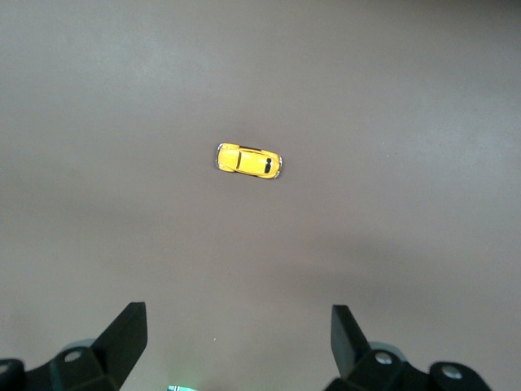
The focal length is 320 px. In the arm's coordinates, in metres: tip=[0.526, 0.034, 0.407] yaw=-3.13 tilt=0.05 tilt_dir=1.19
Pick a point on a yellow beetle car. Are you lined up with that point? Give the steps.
Yellow beetle car: at (234, 158)
Where the gripper would land: (258, 192)
Offset right in the picture ≈ -0.040 m
Offset up in the picture ≈ 0.063 m
Picture right, in the arm's axes = (cos(yaw), sin(yaw)) = (cos(-3.13), sin(-3.13)) = (-1.000, -0.012)
Picture up, in the arm's axes = (-sin(yaw), cos(yaw)) = (0.012, -1.000)
Move = offset right * picture right + offset up * picture up = -0.040 * (-1.000, -0.012) + 0.063 * (0.012, -1.000) = (0.041, -0.063) m
New position = tip + move = (0.526, 0.034) + (0.041, -0.063) = (0.567, -0.029) m
Length of the move = sqrt(0.041^2 + (-0.063)^2) = 0.075 m
Lined up (within 0.02 m)? 0.075 >= 0.02, so no
